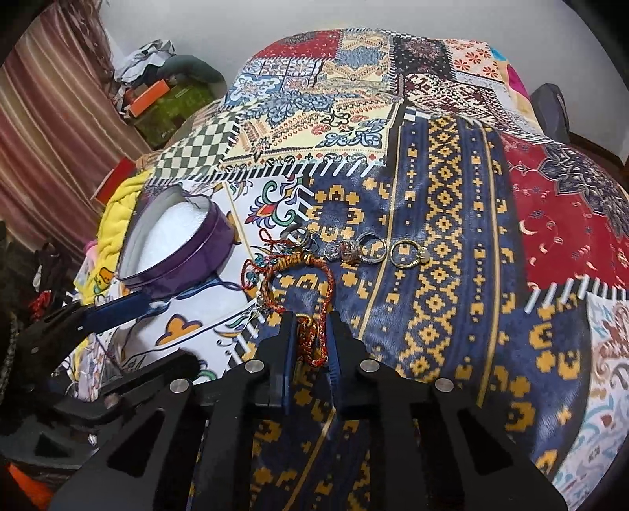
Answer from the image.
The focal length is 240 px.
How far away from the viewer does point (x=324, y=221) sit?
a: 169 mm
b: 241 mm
a
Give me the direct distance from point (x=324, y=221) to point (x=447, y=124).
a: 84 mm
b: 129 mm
b
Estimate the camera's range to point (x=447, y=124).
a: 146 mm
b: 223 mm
a
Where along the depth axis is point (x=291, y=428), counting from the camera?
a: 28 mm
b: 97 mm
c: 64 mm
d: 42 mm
b
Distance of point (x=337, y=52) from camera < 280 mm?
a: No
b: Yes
a
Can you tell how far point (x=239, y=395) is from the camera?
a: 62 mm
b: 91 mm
a
